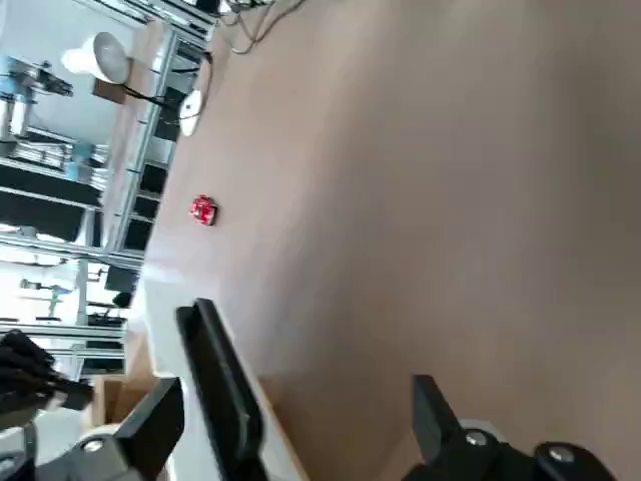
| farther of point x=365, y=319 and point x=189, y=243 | point x=189, y=243 |
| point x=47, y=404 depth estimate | 36.3 centimeters |
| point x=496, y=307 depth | 28.1 centimeters |
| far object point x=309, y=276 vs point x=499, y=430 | point x=309, y=276 |
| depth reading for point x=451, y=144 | 34.3 centimeters |
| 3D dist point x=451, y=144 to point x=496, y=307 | 14.8 centimeters |
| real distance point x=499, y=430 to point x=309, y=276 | 27.9 centimeters |
